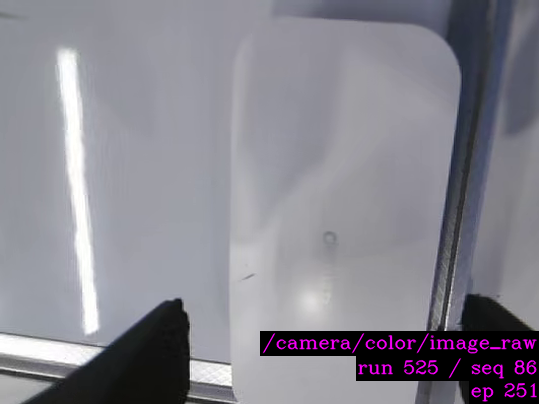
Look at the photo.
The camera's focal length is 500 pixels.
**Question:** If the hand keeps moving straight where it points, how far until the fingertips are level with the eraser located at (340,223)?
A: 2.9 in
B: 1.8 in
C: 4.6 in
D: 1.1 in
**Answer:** D

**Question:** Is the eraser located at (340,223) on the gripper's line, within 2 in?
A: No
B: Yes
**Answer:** B

